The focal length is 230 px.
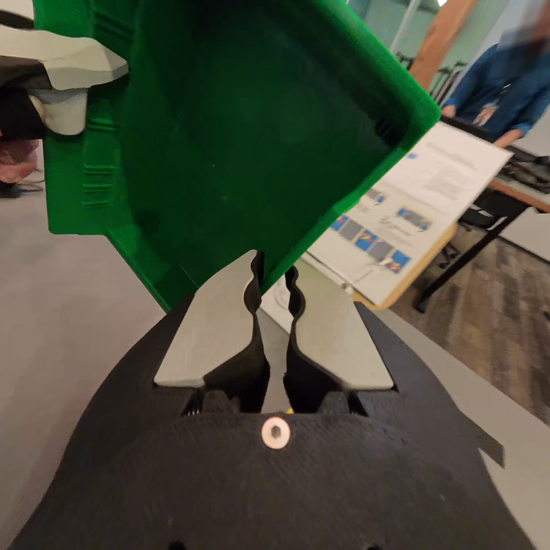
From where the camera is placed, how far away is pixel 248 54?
6.46 inches

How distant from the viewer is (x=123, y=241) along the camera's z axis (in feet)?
0.818

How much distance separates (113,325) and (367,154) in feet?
1.577

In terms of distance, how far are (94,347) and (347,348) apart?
465mm

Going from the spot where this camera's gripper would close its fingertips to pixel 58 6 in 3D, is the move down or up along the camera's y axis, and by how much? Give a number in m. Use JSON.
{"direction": "up", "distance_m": 0.146}

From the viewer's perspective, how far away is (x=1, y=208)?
1.802 feet

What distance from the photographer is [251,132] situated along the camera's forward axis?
0.594 ft

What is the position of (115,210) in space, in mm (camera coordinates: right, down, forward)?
(-169, -69, 245)

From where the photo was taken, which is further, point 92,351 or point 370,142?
point 92,351

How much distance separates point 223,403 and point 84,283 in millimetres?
551

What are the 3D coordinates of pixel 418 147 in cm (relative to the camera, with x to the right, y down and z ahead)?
(28.7, -25.5, 46.3)

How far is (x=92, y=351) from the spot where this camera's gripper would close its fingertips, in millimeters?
411

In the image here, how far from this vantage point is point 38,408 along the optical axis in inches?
12.47

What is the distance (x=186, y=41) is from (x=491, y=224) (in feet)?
9.311

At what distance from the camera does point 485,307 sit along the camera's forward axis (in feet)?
6.906

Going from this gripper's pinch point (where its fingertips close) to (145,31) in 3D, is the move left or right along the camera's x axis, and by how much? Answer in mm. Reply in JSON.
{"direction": "left", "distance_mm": 93}

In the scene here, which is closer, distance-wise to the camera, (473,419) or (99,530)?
(99,530)

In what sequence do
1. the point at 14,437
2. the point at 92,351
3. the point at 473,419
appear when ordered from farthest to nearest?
the point at 473,419
the point at 92,351
the point at 14,437

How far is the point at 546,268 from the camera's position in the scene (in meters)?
3.197

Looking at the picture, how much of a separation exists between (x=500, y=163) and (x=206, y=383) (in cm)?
63.8

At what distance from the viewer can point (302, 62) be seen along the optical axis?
14.6cm

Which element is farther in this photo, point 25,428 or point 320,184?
point 25,428

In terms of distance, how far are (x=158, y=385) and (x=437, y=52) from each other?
2.873 m

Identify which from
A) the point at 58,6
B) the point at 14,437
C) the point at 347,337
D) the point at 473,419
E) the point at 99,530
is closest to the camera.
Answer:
the point at 99,530

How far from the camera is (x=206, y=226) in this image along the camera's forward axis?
0.231 metres

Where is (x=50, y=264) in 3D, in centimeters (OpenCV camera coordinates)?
(-46.1, -2.1, 47.4)

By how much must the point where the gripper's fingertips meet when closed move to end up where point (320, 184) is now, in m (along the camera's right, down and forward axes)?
(0.032, -0.055, 0.020)
